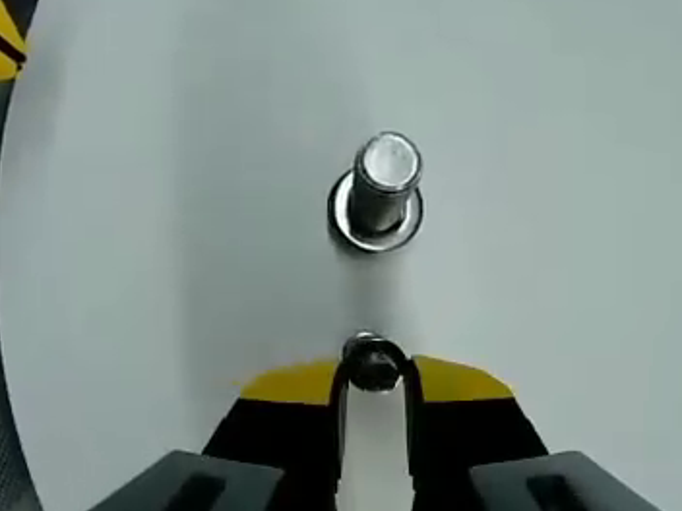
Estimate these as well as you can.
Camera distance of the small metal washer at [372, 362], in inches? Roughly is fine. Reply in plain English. In camera coordinates, the small metal washer at [372, 362] has a depth of 5 in.
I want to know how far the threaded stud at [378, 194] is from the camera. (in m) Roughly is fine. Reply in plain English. From where the picture was taken, the threaded stud at [378, 194] is about 0.11 m away.
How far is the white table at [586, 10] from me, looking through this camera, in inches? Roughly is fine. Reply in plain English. The distance from the camera to the white table at [586, 10] is 8 in.
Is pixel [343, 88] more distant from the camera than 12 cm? yes
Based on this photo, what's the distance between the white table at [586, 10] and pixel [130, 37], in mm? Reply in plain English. A string stretched from the white table at [586, 10] to pixel [130, 37] would measure 288 mm.
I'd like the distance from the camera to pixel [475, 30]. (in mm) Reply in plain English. The z-distance from the camera to pixel [475, 30] is 191 mm.
